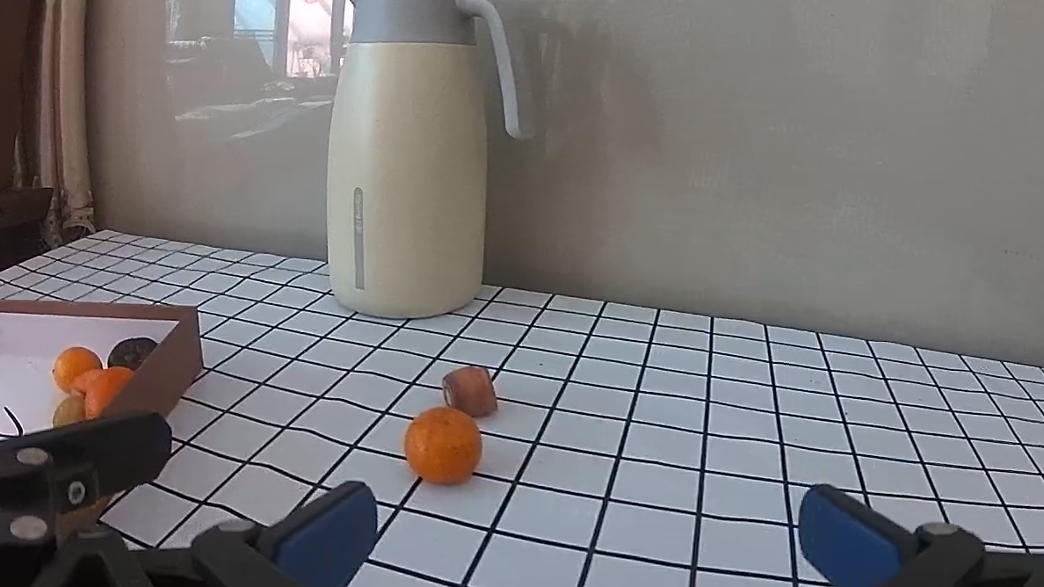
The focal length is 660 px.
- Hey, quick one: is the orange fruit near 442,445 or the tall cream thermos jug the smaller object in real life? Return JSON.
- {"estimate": "orange fruit"}
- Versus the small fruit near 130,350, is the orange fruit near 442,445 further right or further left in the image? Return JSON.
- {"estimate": "right"}
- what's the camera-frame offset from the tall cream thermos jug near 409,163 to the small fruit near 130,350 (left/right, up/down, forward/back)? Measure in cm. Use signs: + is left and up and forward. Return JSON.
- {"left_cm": 16.8, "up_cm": -13.7, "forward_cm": -10.9}
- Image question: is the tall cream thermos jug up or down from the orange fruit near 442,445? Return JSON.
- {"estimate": "up"}
